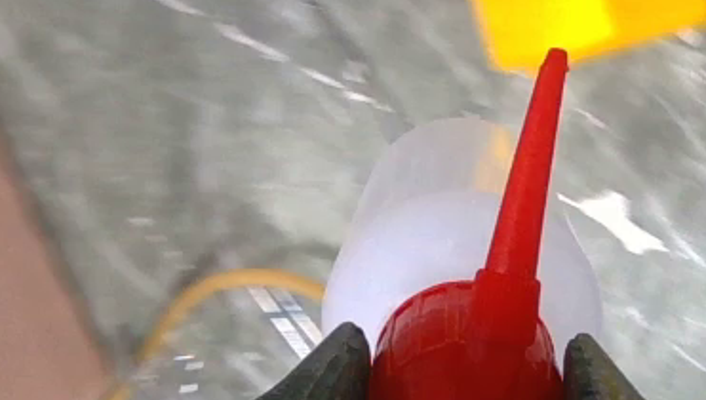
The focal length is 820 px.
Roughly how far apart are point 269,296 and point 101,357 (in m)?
0.093

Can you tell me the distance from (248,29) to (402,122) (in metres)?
0.079

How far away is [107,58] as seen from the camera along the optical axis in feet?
1.321

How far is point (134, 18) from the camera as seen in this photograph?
15.54 inches

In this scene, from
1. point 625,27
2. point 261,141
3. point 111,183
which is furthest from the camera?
point 111,183

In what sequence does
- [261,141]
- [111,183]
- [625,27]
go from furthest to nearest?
[111,183]
[261,141]
[625,27]

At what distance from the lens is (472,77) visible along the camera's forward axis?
0.349 m

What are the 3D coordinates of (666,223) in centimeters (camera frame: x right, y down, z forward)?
(13.3, 1.0, 33.2)

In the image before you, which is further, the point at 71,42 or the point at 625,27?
the point at 71,42

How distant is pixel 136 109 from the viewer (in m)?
0.402

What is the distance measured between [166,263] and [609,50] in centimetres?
22.9

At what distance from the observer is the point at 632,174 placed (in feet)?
1.093

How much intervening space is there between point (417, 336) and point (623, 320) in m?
0.245

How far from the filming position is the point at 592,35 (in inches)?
9.60

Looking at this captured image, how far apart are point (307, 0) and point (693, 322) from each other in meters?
0.217

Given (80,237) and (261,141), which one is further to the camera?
(80,237)

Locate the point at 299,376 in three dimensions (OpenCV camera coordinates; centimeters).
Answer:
(-0.7, 2.5, 11.7)

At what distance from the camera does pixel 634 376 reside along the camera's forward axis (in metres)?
0.347

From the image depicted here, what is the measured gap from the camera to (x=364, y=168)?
371mm

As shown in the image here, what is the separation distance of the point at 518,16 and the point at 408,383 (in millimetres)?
158

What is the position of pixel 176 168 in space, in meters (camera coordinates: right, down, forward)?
(-0.079, -0.014, 0.402)

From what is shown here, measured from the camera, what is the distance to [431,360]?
123mm
